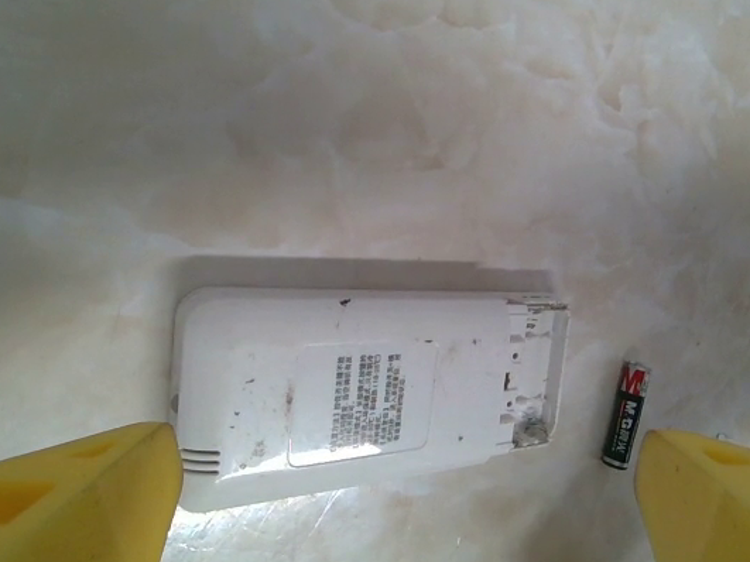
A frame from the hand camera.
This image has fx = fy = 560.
Operator: Would a rightward swipe starting at the remote control, as seen by the camera, head toward the loose battery near <626, 396>?
Robot: Yes
Operator: Which side of the remote control, right or left in the camera view, faces away from the loose battery near <626, 396>?
Robot: Left
Operator: Under the rule 'ignore the remote control unless it is the farther of it and the loose battery near <626, 396> from the lens', is the remote control ignored?
Robot: Yes
Operator: If the remote control and the loose battery near <626, 396> were towed in a line straight toward the camera, would the remote control be in front?
Robot: Yes
